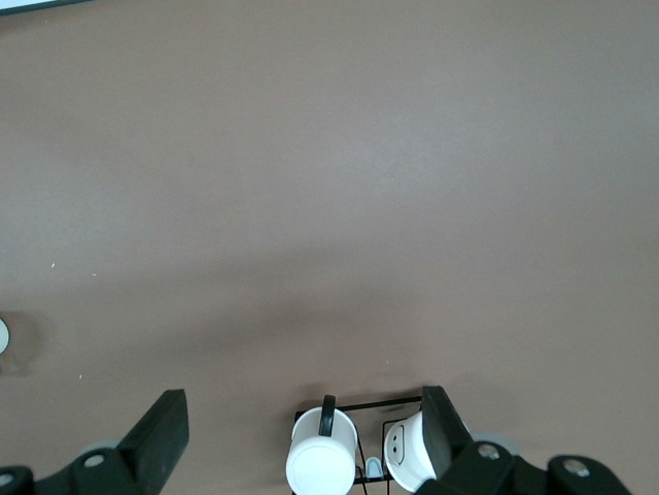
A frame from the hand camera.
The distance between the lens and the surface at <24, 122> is 590mm.
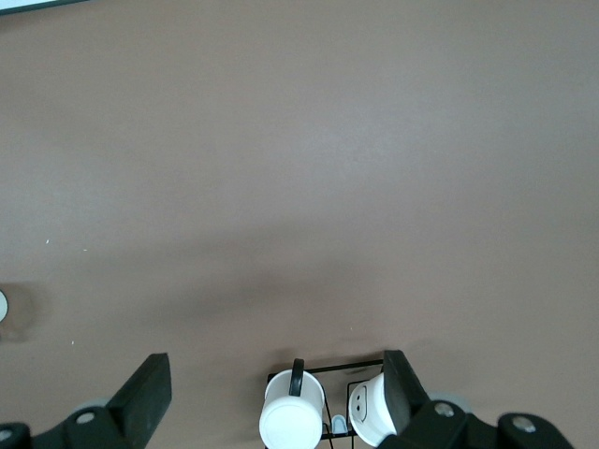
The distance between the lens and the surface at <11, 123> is 594mm.
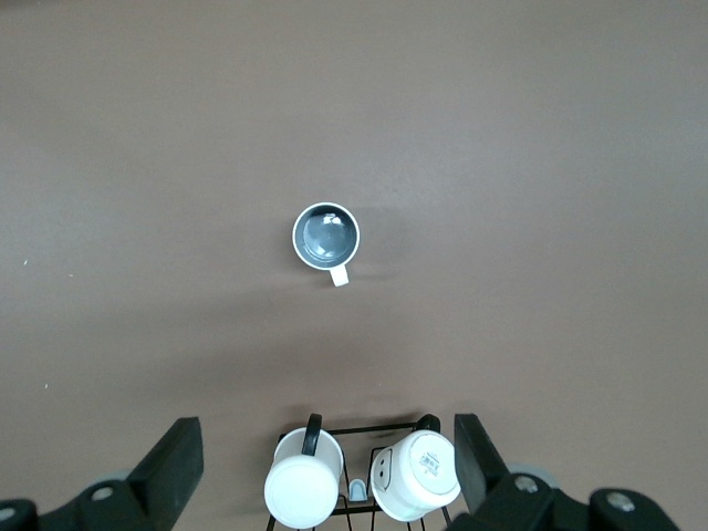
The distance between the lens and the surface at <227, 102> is 595mm.
